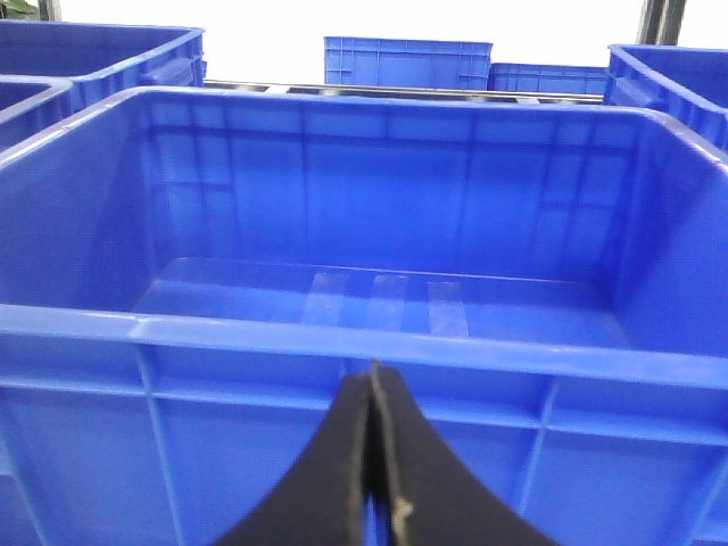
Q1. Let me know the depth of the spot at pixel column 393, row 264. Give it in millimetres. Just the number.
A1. 515

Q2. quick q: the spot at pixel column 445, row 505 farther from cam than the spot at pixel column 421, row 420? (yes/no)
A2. No.

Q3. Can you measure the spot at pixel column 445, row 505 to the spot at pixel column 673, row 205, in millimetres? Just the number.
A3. 385

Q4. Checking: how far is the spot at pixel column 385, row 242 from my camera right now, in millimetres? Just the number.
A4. 505

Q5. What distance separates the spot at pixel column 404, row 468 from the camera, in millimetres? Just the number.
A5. 78

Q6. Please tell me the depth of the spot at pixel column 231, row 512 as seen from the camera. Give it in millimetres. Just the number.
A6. 235

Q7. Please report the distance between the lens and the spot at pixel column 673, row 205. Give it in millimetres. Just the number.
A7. 388

